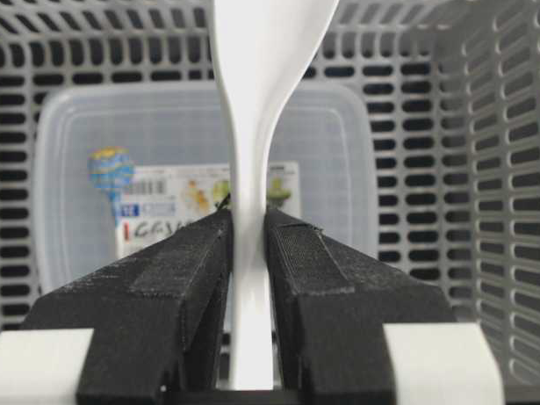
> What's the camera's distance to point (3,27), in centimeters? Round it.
39 centimeters
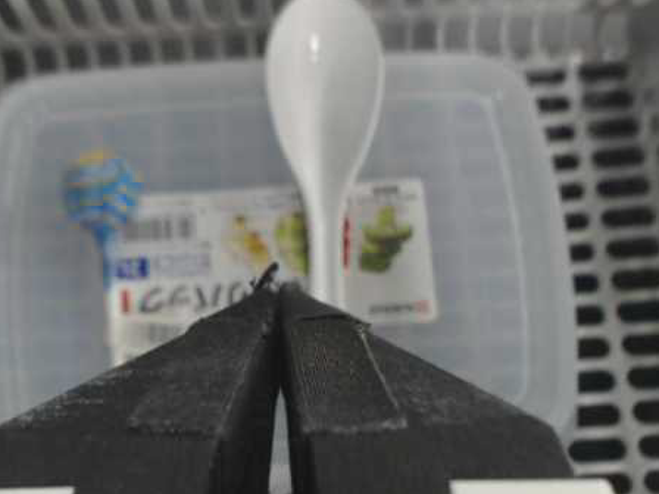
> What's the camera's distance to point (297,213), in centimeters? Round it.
34 centimeters
